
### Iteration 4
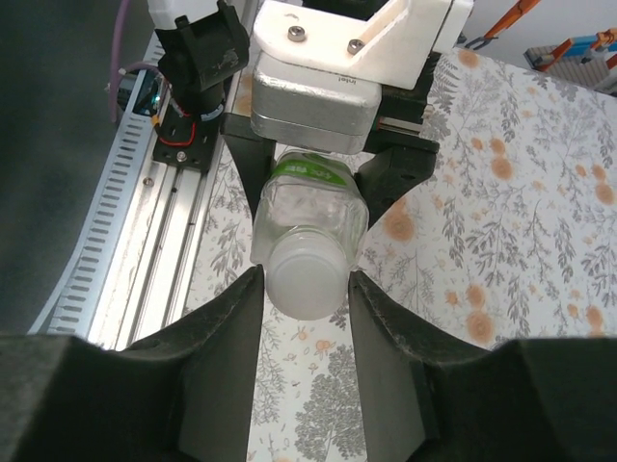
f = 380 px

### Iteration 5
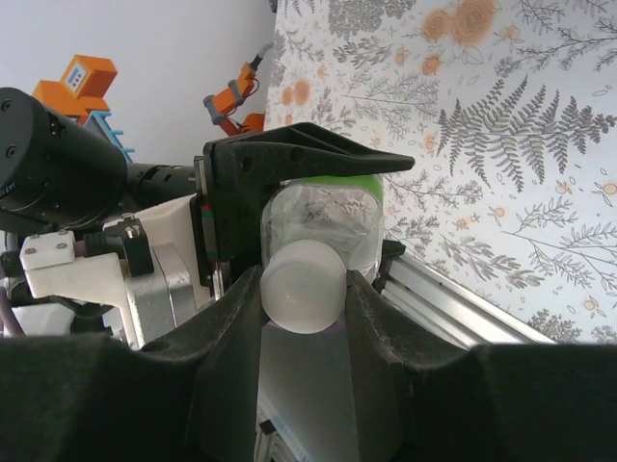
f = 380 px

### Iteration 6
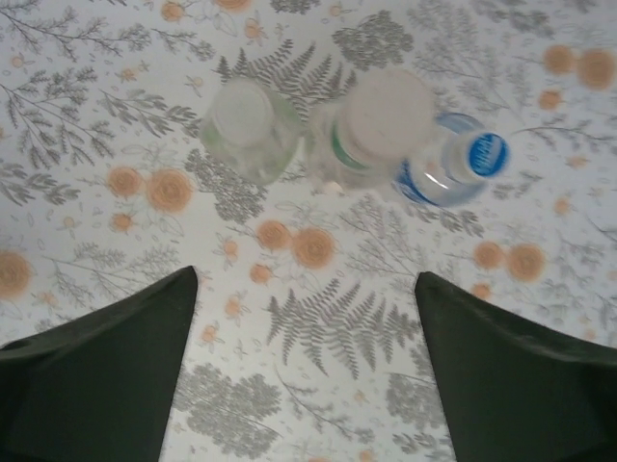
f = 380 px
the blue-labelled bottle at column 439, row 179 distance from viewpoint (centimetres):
24.2
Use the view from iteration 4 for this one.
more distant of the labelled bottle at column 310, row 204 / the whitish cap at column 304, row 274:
labelled bottle
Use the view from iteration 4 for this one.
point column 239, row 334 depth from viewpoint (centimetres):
9.6
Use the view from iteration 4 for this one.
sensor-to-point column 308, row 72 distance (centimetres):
14.7
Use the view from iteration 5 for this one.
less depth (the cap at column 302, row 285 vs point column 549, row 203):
cap at column 302, row 285
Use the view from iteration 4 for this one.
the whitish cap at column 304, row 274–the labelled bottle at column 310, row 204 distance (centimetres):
3.8
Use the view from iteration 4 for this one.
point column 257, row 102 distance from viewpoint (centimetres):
15.3
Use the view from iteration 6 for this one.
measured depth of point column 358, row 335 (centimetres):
37.9
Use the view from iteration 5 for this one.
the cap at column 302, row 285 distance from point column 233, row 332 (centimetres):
5.3
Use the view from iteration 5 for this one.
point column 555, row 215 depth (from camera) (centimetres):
32.5
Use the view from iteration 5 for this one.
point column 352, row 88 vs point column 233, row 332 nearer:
point column 233, row 332
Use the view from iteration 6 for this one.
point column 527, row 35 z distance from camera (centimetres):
36.3
